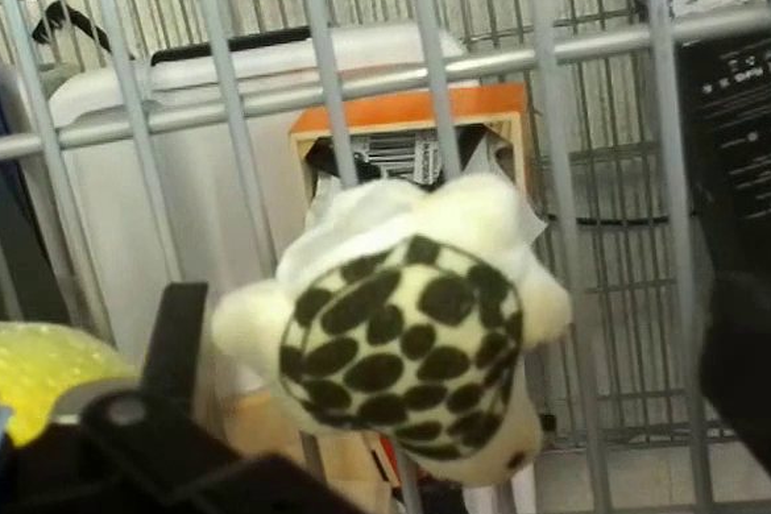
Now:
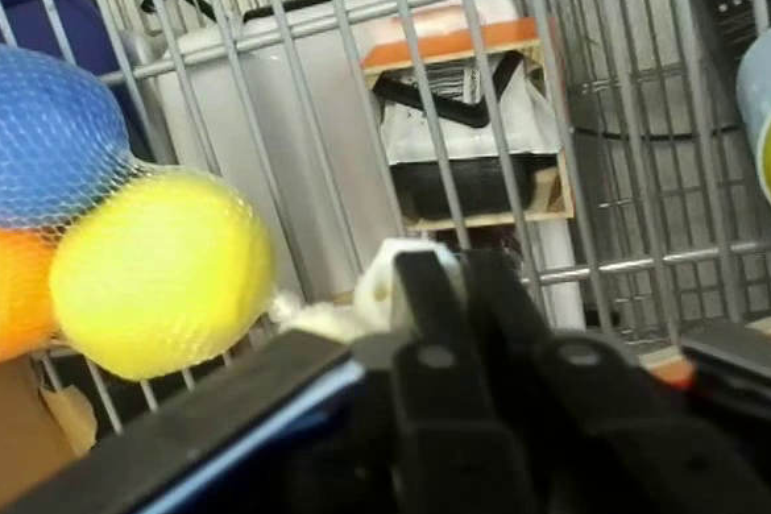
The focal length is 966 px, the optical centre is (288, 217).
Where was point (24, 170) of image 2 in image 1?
out of view
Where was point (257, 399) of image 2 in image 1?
on the gripper
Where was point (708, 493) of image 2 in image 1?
on the gripper
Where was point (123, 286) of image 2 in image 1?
out of view
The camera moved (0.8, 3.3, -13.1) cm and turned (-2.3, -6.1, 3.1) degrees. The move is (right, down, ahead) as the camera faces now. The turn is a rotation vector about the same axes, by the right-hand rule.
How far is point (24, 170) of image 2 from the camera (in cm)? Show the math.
In image 1: out of view, so can't triangulate
Depth by eye: about 30.0 cm
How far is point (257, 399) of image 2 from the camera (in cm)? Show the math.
In image 1: it moves with the camera, so can't triangulate
Depth by eye: about 11.6 cm
